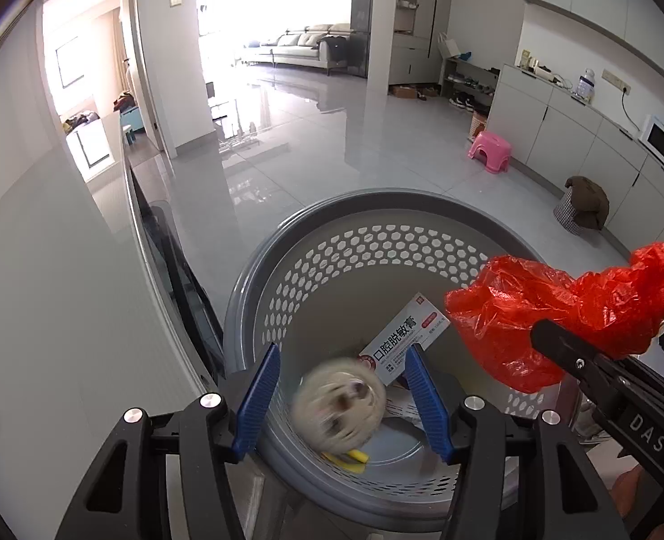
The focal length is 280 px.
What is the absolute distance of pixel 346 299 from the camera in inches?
11.44

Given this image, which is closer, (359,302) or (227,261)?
(359,302)

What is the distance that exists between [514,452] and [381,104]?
313.8 cm

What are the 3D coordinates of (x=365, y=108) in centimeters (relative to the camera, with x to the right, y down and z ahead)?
(32.1, -162.8, 242.4)

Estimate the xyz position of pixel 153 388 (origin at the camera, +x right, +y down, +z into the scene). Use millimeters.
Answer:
(-91, 59, 109)

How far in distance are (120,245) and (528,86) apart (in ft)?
7.660

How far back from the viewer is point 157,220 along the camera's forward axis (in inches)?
27.67

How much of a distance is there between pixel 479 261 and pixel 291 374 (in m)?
0.215

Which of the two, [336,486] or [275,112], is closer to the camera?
[336,486]

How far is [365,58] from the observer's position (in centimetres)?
309.6

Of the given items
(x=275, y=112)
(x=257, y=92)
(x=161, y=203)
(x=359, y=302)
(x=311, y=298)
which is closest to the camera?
(x=311, y=298)

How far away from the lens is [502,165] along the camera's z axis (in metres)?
1.715

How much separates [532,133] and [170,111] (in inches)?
108.58

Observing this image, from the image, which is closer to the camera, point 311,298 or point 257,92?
point 311,298

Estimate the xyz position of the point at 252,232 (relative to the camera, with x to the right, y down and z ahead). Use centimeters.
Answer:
(-38.2, -18.1, 127.4)

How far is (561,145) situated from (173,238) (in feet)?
7.718

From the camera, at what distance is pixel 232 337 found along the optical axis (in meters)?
0.147

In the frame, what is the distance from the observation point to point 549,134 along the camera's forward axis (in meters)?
1.372

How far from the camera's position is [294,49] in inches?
142.19

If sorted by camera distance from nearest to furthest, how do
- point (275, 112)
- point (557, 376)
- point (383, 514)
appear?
point (383, 514), point (557, 376), point (275, 112)

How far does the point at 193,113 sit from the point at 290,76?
8.416 ft

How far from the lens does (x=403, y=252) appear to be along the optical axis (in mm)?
279

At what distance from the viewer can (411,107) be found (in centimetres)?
254.6
